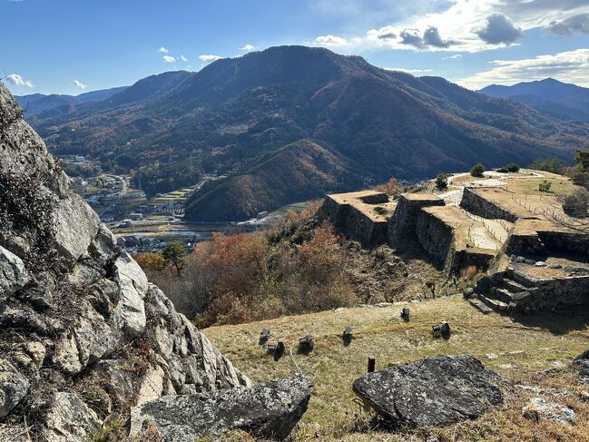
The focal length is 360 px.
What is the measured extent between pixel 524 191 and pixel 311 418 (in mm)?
28654

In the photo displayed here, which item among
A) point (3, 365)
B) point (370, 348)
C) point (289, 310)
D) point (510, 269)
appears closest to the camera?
point (3, 365)

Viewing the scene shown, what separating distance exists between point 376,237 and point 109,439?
27.1 m

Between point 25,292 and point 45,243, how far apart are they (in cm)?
88

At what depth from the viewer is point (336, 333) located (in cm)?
1246

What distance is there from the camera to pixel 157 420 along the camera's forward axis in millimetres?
4423

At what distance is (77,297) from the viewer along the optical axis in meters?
5.25

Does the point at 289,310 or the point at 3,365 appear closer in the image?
the point at 3,365

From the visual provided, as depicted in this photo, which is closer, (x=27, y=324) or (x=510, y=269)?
(x=27, y=324)

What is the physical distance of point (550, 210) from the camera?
23190 millimetres

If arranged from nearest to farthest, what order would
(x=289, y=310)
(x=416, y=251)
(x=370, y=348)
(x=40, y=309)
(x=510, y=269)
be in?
(x=40, y=309)
(x=370, y=348)
(x=510, y=269)
(x=289, y=310)
(x=416, y=251)

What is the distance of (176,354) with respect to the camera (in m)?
6.82

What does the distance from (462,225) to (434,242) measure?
6.74 feet

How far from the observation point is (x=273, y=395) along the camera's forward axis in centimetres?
499

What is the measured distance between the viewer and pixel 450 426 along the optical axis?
183 inches

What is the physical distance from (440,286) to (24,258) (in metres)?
18.1

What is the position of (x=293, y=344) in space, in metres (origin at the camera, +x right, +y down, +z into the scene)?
(-0.03, 4.20, 12.15)

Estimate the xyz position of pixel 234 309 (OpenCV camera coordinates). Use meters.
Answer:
(-3.82, 5.63, 22.81)

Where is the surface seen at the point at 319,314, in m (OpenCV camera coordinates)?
(1.05, 3.85, 14.70)

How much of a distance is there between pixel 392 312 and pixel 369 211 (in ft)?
65.8

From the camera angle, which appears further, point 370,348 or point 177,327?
point 370,348

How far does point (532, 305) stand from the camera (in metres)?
13.0

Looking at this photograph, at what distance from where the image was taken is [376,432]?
4.83 meters
